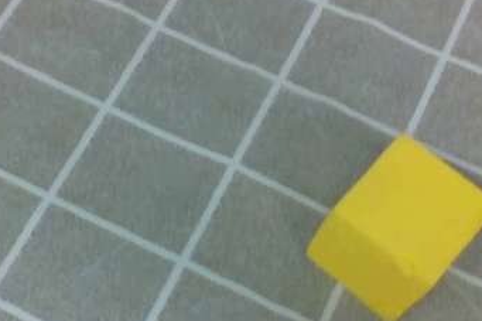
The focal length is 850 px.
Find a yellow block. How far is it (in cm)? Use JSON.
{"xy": [412, 215], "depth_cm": 24.4}
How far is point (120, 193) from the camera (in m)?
0.279
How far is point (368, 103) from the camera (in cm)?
30.1
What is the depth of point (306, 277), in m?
0.272
